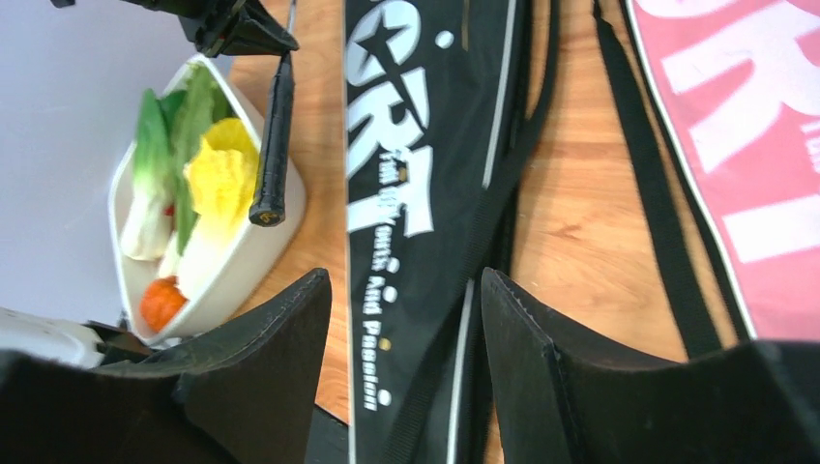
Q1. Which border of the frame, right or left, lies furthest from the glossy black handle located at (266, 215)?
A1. right

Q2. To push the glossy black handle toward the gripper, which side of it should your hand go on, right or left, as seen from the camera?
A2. left

